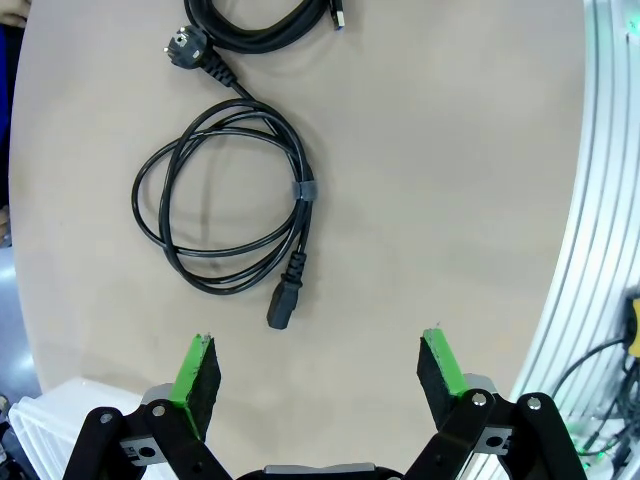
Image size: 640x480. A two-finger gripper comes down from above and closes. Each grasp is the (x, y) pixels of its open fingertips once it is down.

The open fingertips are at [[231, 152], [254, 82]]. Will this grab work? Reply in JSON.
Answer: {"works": true}

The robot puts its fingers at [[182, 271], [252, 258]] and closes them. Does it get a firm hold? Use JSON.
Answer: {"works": false, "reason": "finger_hits_object"}

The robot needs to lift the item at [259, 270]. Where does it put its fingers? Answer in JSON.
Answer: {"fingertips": [[234, 231], [254, 297]]}

